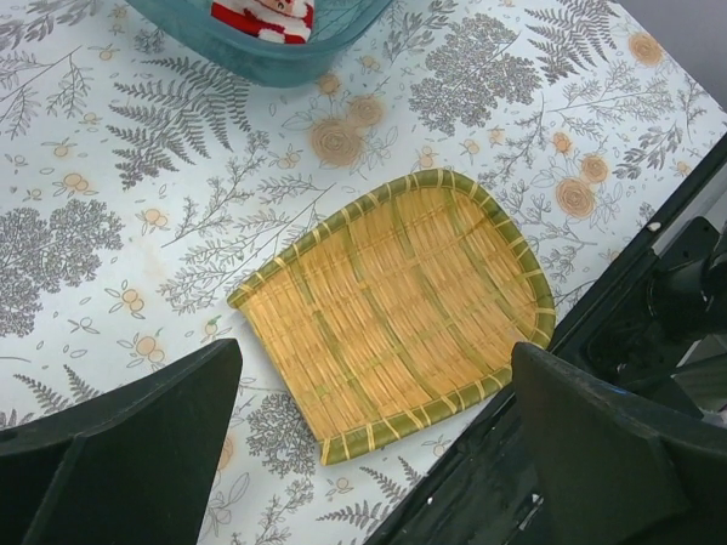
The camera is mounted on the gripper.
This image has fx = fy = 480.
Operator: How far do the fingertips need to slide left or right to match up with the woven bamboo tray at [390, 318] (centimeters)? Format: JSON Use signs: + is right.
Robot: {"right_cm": 0.9}
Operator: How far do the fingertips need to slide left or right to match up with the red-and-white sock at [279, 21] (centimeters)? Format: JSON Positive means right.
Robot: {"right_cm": -8.3}
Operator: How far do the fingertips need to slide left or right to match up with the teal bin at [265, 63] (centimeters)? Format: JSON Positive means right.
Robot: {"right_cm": -8.2}
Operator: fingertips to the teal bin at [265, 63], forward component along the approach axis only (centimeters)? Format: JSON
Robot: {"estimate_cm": 26.2}
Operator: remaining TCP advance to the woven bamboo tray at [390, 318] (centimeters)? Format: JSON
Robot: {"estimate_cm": 13.0}
